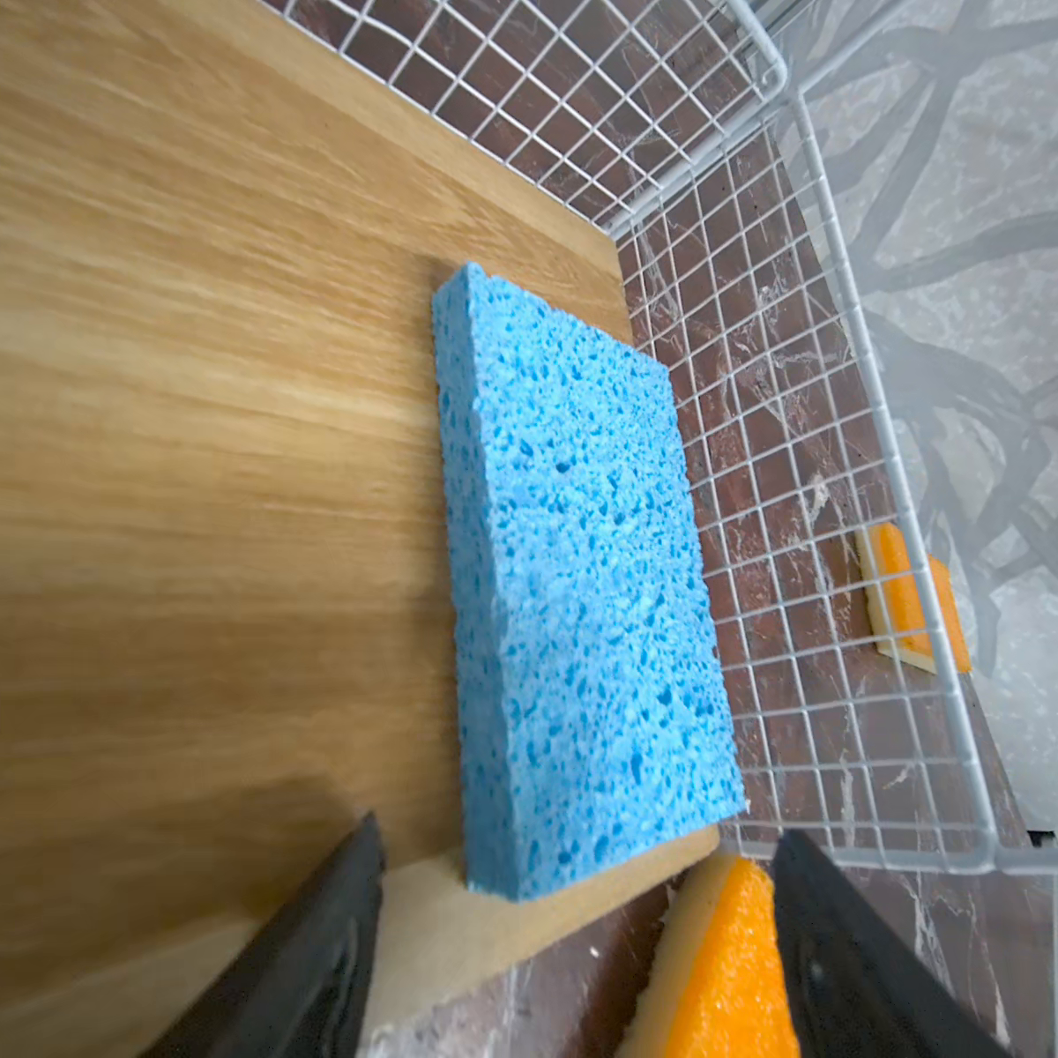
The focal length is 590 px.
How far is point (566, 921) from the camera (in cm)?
12.6
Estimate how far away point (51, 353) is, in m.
0.087
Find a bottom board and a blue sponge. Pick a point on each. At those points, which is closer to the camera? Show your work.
Bottom board: at (100, 459), depth ≈ 8.8 cm
Blue sponge: at (576, 587), depth ≈ 13.0 cm
Comparison: 8.8 < 13.0
Answer: bottom board
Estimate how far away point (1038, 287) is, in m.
0.455
